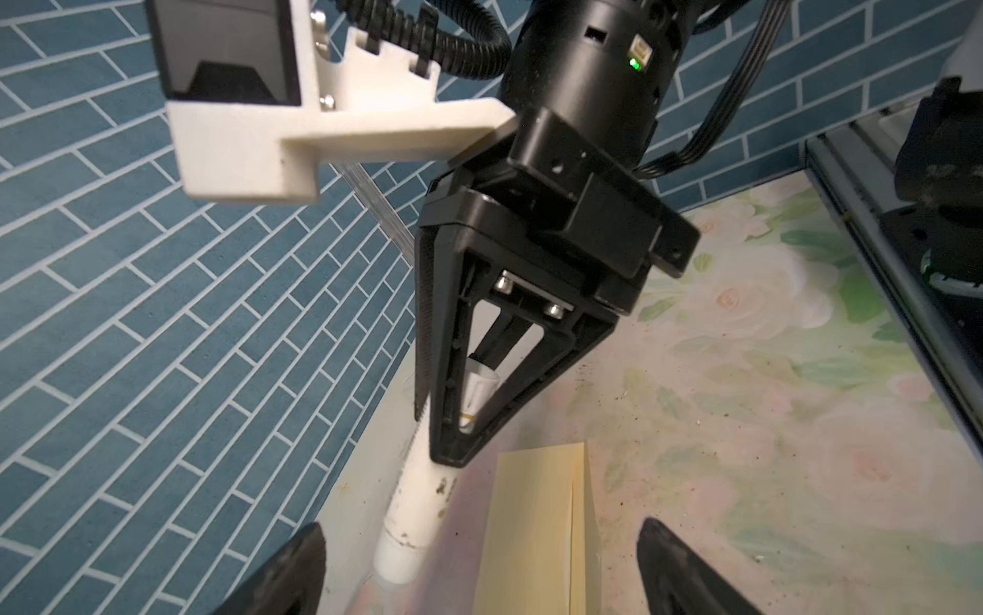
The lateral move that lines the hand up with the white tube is 2.0 cm left.
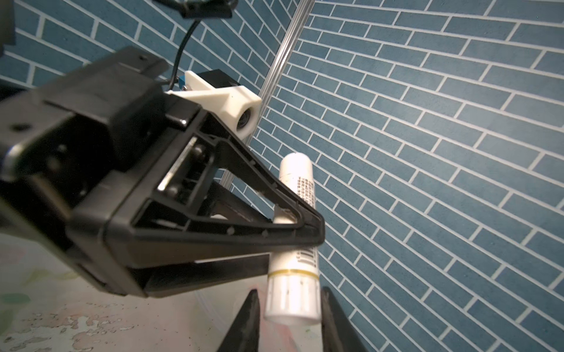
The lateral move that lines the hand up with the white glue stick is 0.3 cm right.
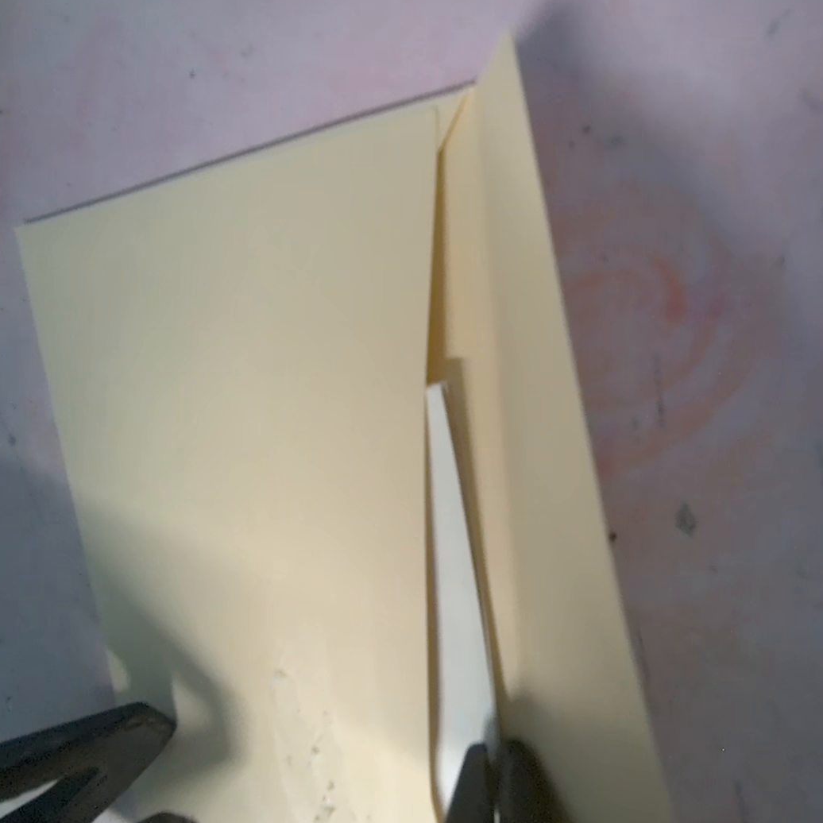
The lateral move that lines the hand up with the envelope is 4.2 cm left.
